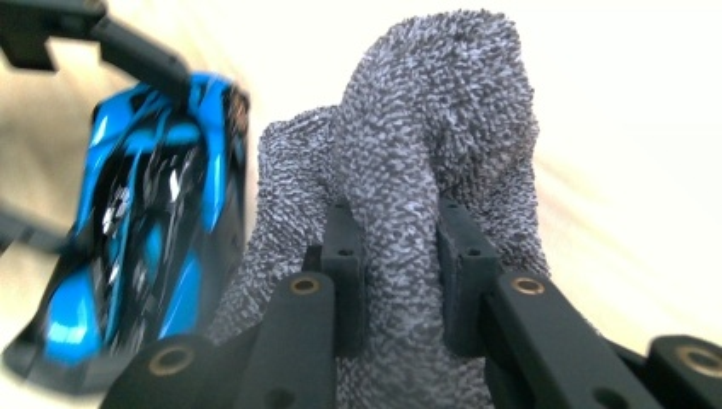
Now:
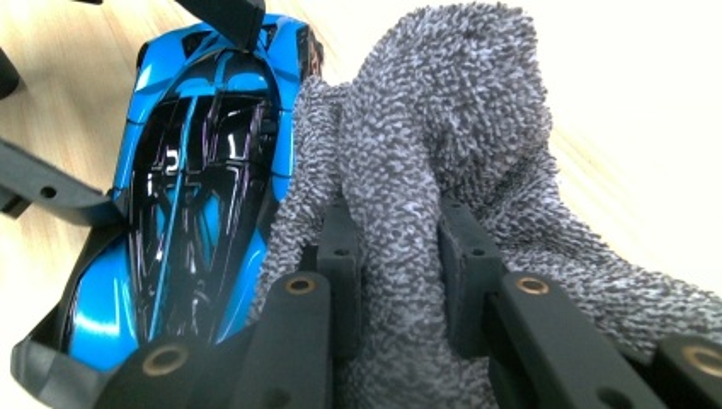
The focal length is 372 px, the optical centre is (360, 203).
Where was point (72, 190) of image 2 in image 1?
[45, 228]
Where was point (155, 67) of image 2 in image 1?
[107, 124]
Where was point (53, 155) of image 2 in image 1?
[20, 198]
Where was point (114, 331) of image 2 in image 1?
[81, 332]
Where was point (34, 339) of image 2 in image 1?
[18, 343]
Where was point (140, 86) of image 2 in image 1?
[95, 140]
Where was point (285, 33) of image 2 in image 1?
[213, 91]
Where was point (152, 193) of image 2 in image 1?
[107, 227]
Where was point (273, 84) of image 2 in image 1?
[203, 135]
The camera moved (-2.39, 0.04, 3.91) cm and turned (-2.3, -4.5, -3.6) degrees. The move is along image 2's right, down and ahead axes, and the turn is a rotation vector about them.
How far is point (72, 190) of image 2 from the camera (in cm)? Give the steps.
In image 1: (45, 228)
Lens distortion: small
Corrected for the turn = (45, 228) rotated by (2.3, 4.5, 3.6) degrees = (92, 194)
Shift in x = 92 - 72 = 20 px
Pixels from centre = 92 - 360 = -268 px
Depth = (focal length × move right - pixels from centre × move ahead) / shift = (372 × (-2.39) - (-268) × 3.91) / 20 = (-889.08 - (-1047.88)) / 20 = 158.8 / 20 = 7.9 cm
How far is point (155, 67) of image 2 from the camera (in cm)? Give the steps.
In image 1: (107, 124)
Lens distortion: small
Corrected for the turn = (107, 124) rotated by (2.3, 4.5, 3.6) degrees = (151, 98)
Shift in y = 98 - 67 = 31 px
Pixels from centre = 98 - 203 = -105 px
Depth = (focal length × move down - pixels from centre × move ahead) / shift = (372 × 0.04 - (-105) × 3.91) / 31 = (14.88 - (-410.55)) / 31 = 425.43 / 31 = 13.7 cm
